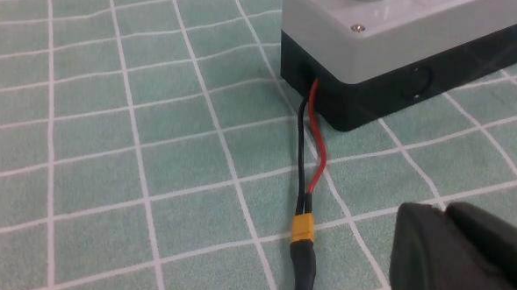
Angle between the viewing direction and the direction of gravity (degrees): 45°
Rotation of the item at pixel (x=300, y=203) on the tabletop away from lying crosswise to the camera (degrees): 84°
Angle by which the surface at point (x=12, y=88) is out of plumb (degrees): 90°
